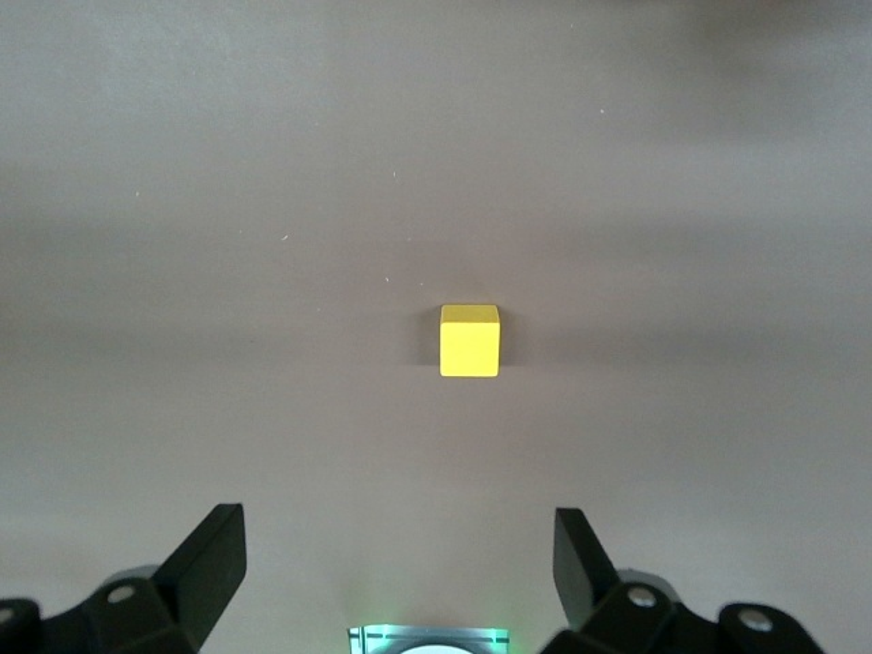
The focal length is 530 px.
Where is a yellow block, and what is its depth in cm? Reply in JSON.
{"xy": [468, 326], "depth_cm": 43.4}
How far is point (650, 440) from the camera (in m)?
0.524
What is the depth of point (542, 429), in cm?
52.3
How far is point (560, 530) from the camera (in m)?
0.141
